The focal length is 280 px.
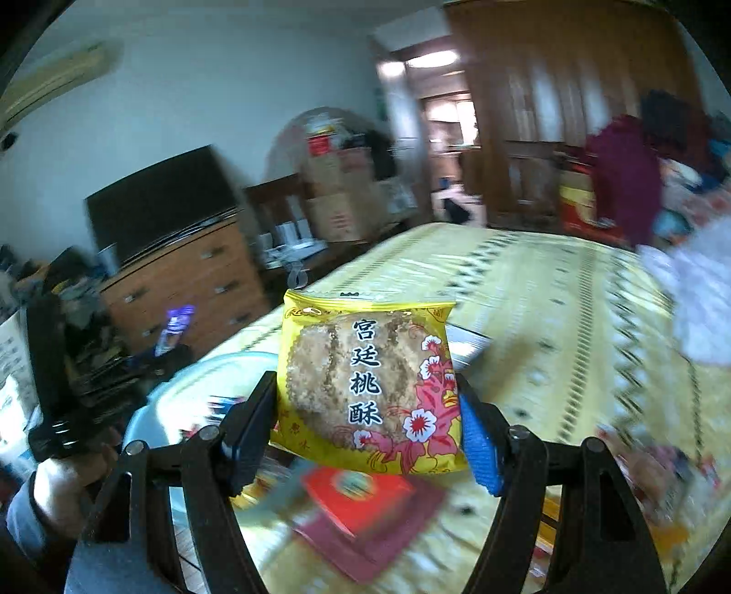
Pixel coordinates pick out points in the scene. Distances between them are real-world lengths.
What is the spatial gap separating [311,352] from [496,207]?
2125 mm

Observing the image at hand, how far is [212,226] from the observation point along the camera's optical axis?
113.7 cm

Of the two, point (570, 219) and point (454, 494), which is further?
point (570, 219)

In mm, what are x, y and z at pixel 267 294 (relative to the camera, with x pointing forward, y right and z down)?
(1533, -553, -54)

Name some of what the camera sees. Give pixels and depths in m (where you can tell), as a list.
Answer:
- red packet (361, 494)
- yellow walnut-cookie packet (366, 384): 0.101 m

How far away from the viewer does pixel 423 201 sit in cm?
248.6

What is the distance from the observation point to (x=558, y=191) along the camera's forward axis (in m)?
1.333

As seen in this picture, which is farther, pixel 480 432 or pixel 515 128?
pixel 515 128

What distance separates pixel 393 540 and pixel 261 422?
322 millimetres

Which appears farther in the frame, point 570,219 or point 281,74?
point 281,74

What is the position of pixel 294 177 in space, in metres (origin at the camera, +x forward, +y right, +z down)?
(1.749, -0.478, -0.864)

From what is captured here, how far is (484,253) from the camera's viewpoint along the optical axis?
0.962m

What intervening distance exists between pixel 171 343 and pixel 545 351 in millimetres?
640

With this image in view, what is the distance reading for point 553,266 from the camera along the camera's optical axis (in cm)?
79.4

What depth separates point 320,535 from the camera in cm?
27.2

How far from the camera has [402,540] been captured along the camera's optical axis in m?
0.261

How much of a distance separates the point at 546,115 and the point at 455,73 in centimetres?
195.3

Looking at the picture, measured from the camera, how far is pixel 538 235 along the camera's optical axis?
3.398 ft
